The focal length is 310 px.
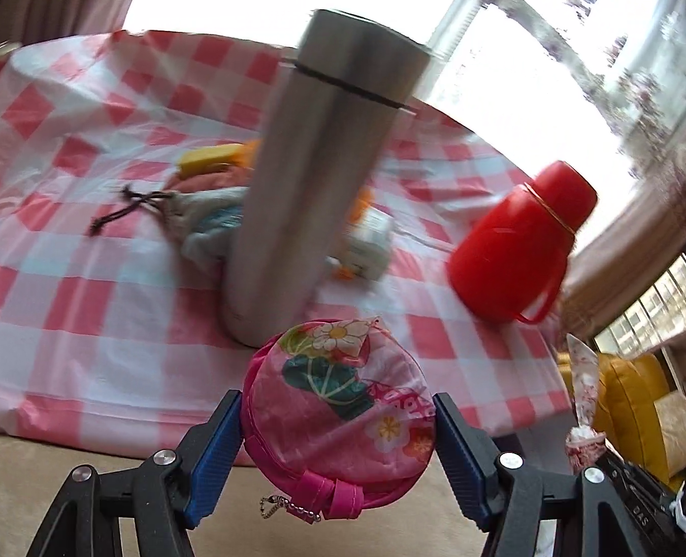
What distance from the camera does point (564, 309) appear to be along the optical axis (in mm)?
1166

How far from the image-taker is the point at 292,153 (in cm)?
13.0

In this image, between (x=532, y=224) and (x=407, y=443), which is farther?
(x=532, y=224)

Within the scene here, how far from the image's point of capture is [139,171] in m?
0.320

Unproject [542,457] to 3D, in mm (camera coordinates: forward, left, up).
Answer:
(430, -383, -323)

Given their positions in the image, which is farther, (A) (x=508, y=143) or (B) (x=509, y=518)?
(A) (x=508, y=143)

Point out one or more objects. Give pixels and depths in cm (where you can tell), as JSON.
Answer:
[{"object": "tall steel flask", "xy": [312, 167], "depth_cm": 13.3}, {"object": "red jug", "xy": [520, 248], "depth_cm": 32.0}, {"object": "red-and-white checked table", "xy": [63, 289]}, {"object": "round pink floral pouch", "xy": [343, 411], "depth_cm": 9.0}]

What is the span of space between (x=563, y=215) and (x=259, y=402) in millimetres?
371

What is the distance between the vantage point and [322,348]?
0.336 feet

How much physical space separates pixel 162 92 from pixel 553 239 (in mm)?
622

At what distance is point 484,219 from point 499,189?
0.681 feet

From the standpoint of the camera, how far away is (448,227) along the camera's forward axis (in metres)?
0.530

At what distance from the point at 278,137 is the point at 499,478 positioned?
15.2 centimetres

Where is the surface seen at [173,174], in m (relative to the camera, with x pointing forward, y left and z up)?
(0.285, 0.178, 0.115)

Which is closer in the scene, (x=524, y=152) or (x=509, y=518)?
(x=509, y=518)

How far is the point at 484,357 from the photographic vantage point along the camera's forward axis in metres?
0.332

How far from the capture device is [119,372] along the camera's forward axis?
167 mm

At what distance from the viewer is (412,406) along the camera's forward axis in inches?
3.71
